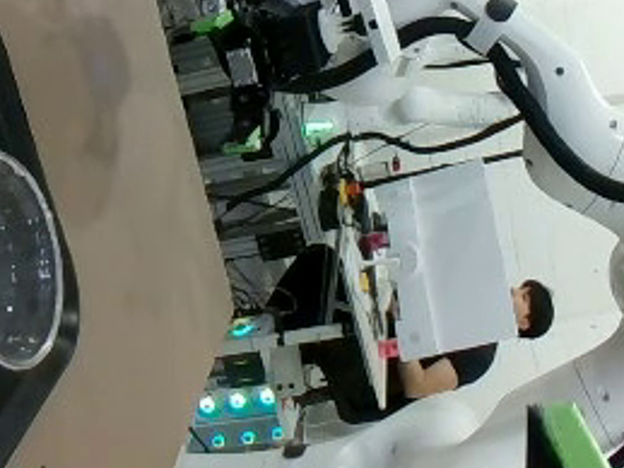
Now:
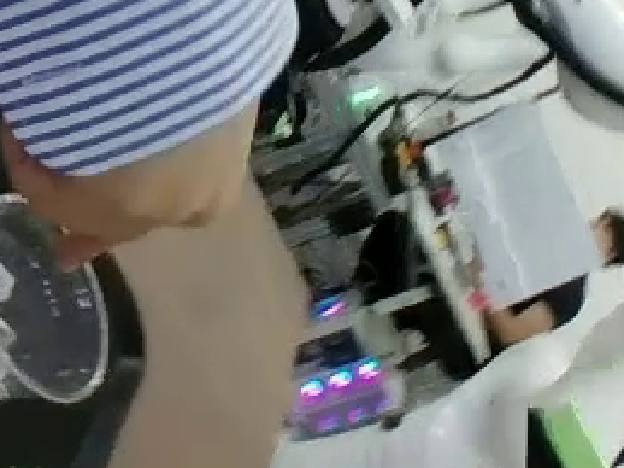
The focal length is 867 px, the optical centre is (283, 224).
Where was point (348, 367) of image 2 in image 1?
[247, 390]
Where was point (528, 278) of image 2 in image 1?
[442, 335]
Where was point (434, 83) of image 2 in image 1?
[387, 127]
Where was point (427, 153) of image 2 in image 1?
[366, 194]
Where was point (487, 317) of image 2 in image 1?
[394, 366]
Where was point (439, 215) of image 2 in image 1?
[366, 259]
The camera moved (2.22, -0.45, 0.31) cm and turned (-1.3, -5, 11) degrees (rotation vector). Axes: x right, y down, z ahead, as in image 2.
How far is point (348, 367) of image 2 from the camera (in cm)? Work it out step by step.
Match in image 1: (247, 390)
Lens distortion: small
With the camera's turn undone = (247, 390) rotated by (1.3, 5, -11) degrees = (353, 367)
Disparity in x = 353 − 348 = 5 px, too small to triangulate
Depth ≈ 311.1 cm
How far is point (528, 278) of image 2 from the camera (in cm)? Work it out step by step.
Match in image 1: (442, 335)
Lens distortion: too large to triangulate
Depth ≈ 261.0 cm
